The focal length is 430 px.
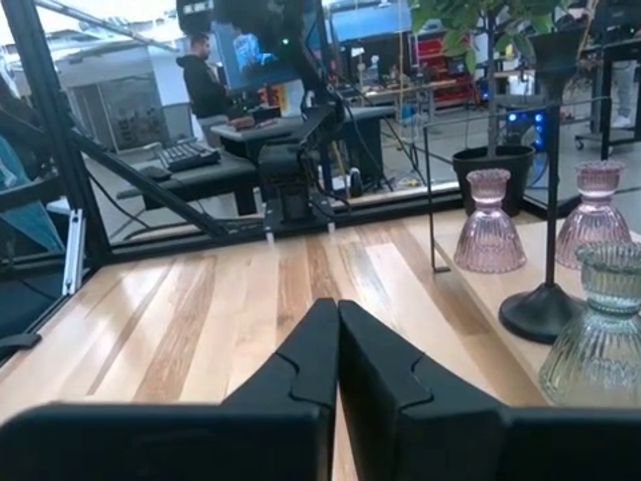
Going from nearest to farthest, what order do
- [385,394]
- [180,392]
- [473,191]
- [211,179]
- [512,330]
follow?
[385,394], [512,330], [180,392], [473,191], [211,179]

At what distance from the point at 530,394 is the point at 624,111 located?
5.77m

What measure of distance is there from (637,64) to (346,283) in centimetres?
545.7

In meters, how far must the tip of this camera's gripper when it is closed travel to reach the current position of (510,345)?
0.27

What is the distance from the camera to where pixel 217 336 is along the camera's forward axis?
1.581ft

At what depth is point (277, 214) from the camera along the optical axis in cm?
79.4

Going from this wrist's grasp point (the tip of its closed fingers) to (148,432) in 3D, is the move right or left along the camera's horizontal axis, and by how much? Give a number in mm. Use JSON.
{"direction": "left", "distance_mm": 18}

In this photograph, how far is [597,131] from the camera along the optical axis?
5.23m

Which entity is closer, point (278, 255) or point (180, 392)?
point (180, 392)

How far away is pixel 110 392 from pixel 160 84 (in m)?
3.54

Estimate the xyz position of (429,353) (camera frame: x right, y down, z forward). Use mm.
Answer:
(100, 104, 405)

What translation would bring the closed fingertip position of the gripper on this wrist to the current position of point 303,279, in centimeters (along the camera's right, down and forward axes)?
(-2.8, 3.5, 48.1)

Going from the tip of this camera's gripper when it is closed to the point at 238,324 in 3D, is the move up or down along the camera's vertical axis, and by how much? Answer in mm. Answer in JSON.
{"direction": "down", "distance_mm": 79}

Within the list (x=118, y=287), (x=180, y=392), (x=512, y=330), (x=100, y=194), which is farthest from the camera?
(x=100, y=194)

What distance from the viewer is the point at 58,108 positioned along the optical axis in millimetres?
672

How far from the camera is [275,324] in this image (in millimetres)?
491

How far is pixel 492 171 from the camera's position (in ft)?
1.46

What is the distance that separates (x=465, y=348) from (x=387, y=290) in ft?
0.47

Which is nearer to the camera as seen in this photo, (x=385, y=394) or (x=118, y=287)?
(x=385, y=394)

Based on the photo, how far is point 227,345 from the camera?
0.46 m

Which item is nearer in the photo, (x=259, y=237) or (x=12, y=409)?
(x=12, y=409)

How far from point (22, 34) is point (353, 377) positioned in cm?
79.9

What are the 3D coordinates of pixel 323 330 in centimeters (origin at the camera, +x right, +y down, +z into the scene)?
(0.1, 1.7, 8.3)

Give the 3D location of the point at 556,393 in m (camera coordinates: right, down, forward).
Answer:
(0.146, 0.095, 0.274)

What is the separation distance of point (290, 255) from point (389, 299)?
0.22m

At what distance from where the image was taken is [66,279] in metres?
0.67

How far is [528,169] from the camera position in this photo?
0.69m
